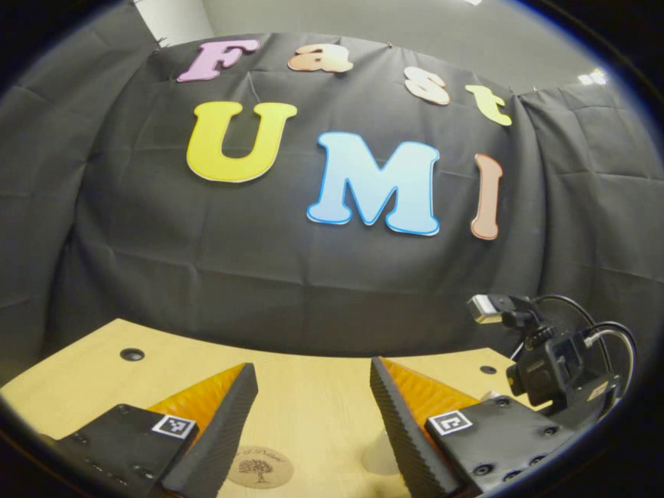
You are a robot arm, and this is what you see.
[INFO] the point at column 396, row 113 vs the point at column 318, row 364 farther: point at column 396, row 113
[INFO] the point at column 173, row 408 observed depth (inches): 2.7
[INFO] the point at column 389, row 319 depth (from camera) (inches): 28.2
